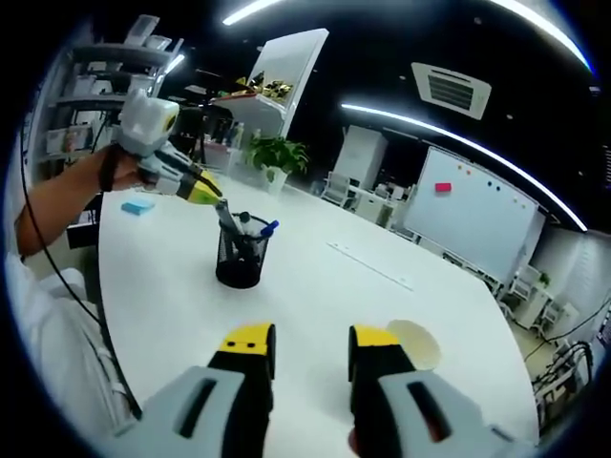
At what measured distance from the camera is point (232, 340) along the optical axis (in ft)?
0.248

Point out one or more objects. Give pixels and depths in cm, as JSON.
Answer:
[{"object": "paper cup", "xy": [416, 343], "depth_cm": 16.4}, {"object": "thin long strip", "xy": [368, 265], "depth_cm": 55.4}, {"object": "pen holder", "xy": [240, 261], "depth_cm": 28.6}, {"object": "white table", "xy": [315, 286], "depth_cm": 38.0}]

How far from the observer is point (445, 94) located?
67.35 inches

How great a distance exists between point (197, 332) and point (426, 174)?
137.4 centimetres

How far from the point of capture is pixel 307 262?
1.527 feet

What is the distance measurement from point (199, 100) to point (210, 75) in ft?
19.633

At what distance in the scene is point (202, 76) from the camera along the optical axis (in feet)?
2.528

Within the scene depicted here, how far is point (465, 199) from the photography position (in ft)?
3.257

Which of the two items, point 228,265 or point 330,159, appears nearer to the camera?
point 228,265

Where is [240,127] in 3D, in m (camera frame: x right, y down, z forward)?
(-0.478, -0.657, 1.118)

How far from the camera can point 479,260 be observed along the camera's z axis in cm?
94.4

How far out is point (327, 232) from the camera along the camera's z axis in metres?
0.731

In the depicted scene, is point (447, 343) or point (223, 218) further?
point (447, 343)

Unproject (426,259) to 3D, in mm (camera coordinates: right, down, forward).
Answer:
(517, 138, 822)

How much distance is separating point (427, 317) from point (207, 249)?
50.1 centimetres

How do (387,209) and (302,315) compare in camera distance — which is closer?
(302,315)

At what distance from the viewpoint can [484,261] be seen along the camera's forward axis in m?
0.923

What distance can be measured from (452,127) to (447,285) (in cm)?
372.5
